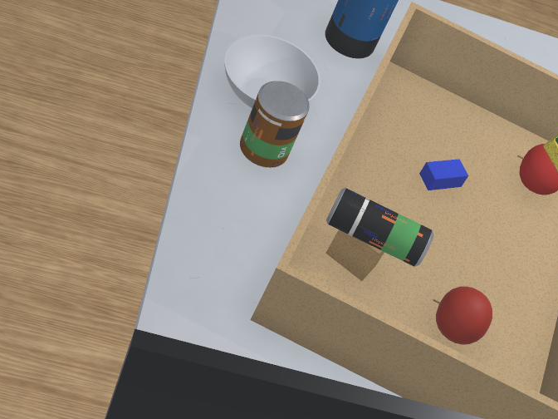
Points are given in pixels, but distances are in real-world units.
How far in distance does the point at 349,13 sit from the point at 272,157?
31.2 cm

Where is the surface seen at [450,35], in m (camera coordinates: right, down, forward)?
(0.272, -0.276, 1.599)

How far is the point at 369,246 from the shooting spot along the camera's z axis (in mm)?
1329

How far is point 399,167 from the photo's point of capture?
1531mm

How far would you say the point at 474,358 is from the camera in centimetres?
135.1

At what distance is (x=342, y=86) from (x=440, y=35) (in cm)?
17.6

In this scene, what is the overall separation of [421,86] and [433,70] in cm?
3.3

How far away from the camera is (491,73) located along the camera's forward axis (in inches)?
63.77

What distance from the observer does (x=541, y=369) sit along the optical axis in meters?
1.372

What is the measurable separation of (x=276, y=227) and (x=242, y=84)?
265 mm

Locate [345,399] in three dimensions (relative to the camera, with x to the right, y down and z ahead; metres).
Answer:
(0.065, 0.186, 0.988)

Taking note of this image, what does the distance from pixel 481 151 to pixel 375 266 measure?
327mm

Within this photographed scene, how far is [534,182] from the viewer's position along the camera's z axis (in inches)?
60.54

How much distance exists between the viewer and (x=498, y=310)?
1414 mm

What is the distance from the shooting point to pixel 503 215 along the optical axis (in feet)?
5.025

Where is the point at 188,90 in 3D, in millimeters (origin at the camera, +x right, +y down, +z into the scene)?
(-223, -295, 2502)

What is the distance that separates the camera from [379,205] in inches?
51.47
